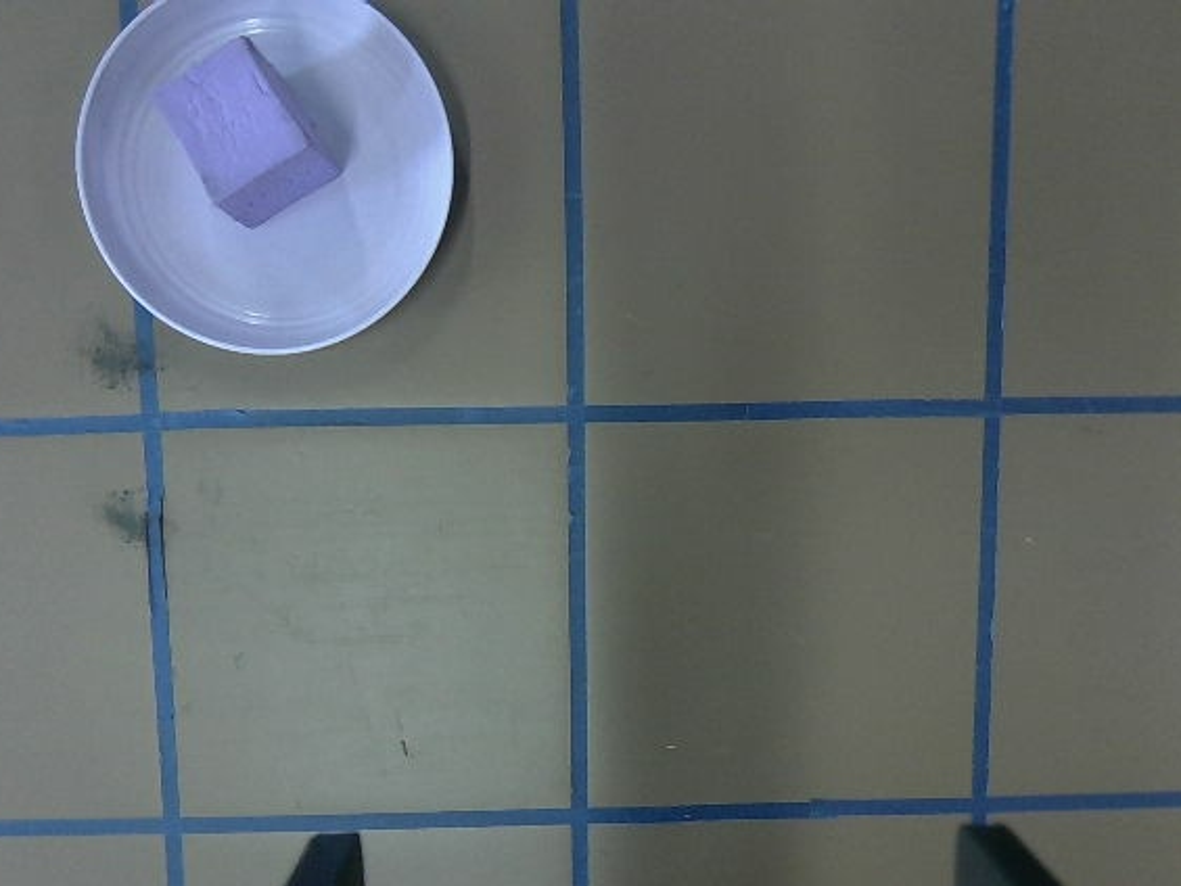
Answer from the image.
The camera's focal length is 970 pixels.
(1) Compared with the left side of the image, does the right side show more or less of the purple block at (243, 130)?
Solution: Less
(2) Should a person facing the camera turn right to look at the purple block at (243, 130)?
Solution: Yes
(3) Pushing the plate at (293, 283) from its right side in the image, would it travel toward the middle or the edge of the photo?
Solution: The edge
